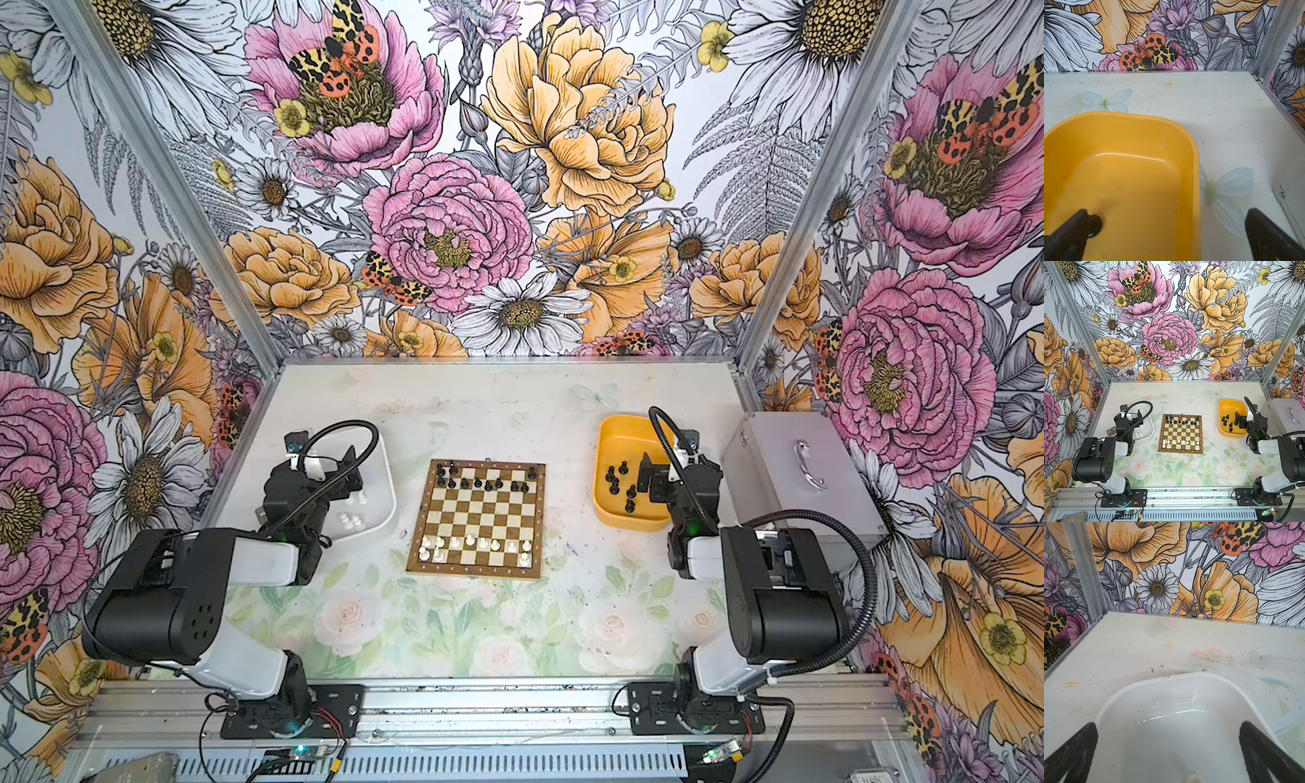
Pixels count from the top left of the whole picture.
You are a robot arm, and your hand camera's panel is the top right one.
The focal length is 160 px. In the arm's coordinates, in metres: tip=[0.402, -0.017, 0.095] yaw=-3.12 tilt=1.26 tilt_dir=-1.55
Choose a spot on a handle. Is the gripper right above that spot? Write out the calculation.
Handle: pixel (1095, 226)
Going straight down, the gripper lands at: (1166, 250)
Offset right in the picture ≈ -0.072 m
Offset up in the picture ≈ 0.018 m
Picture right, in the arm's axes = (cos(yaw), sin(yaw)) = (cos(-3.12), sin(-3.12)) = (-1.000, -0.022)
Picture up, in the arm's axes = (-sin(yaw), cos(yaw)) = (0.022, -1.000)
Move = offset right × picture right + offset up × picture up = -0.072 × (-1.000, -0.022) + 0.018 × (0.022, -1.000) = (0.072, -0.016) m
New position = tip + move = (0.402, -0.017) + (0.072, -0.016) = (0.474, -0.033) m
Distance to move = √(0.072² + (-0.016)²) = 0.074 m
Lined up (within 0.02 m)? 0.074 ≥ 0.02, so no
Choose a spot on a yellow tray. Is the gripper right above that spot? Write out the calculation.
Yellow tray: pixel (1116, 172)
Going straight down, the gripper lands at: (1166, 250)
Offset right in the picture ≈ -0.065 m
Offset up in the picture ≈ 0.078 m
Picture right, in the arm's axes = (cos(yaw), sin(yaw)) = (cos(-3.12), sin(-3.12)) = (-1.000, -0.022)
Picture up, in the arm's axes = (-sin(yaw), cos(yaw)) = (0.022, -1.000)
Move = offset right × picture right + offset up × picture up = -0.065 × (-1.000, -0.022) + 0.078 × (0.022, -1.000) = (0.067, -0.077) m
New position = tip + move = (0.402, -0.017) + (0.067, -0.077) = (0.469, -0.094) m
Distance to move = √(0.067² + (-0.077)²) = 0.102 m
Lined up (within 0.02 m)? 0.102 ≥ 0.02, so no
